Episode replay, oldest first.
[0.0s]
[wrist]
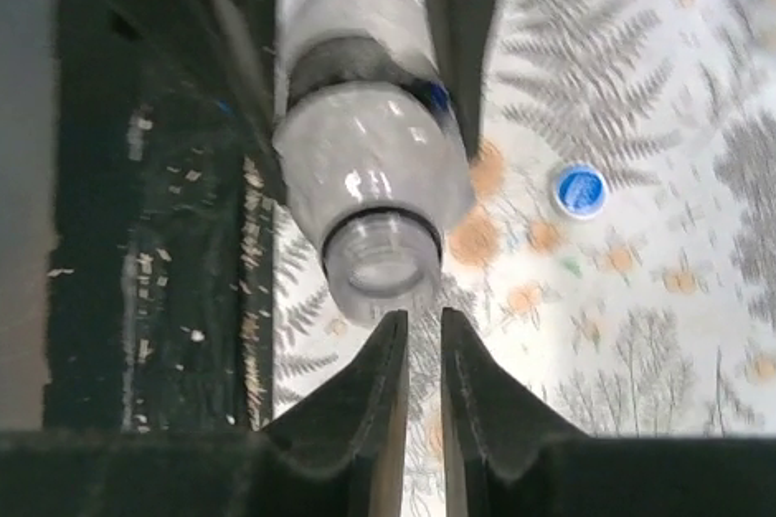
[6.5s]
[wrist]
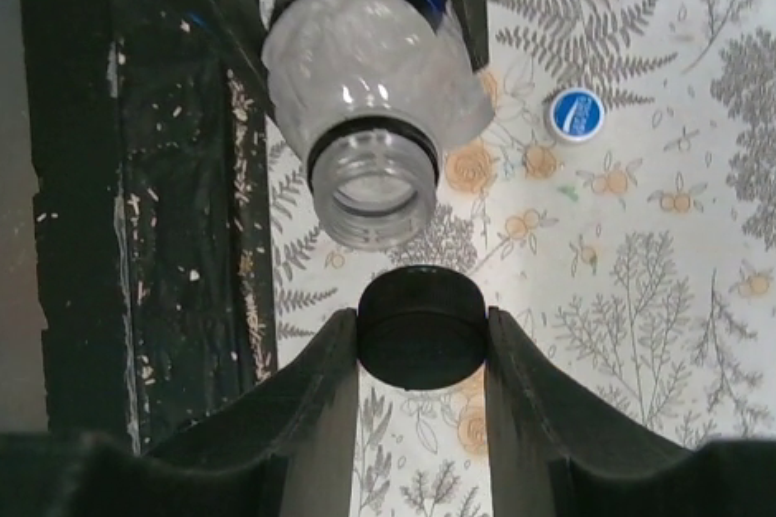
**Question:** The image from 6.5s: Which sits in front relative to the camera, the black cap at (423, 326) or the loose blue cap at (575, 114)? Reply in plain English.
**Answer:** The black cap is the nearer one.

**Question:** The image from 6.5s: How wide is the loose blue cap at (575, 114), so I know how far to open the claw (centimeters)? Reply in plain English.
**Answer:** Somewhere near 2.9 cm.

